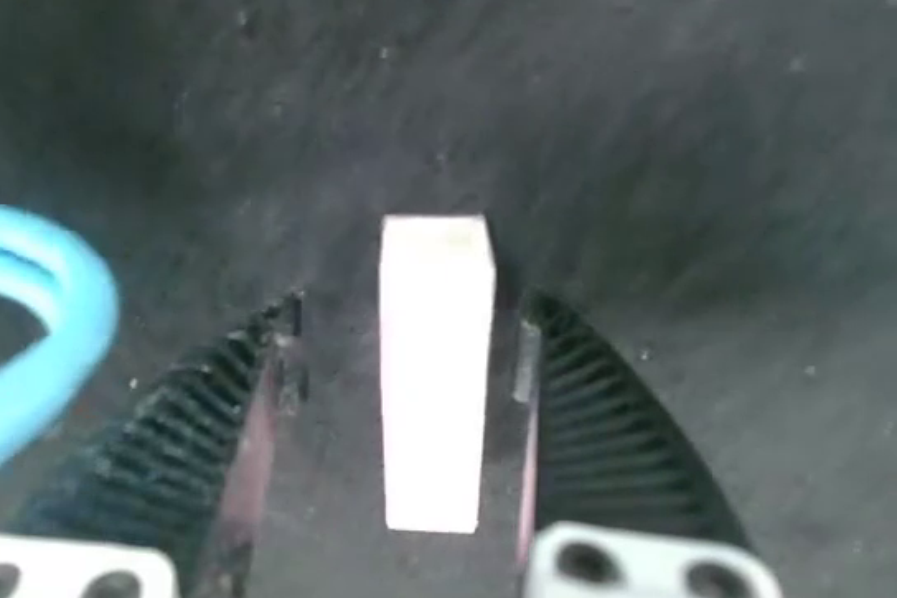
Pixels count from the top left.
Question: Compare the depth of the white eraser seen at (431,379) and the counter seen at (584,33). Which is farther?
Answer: The white eraser.

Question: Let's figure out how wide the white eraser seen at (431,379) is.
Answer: 1.8 cm.

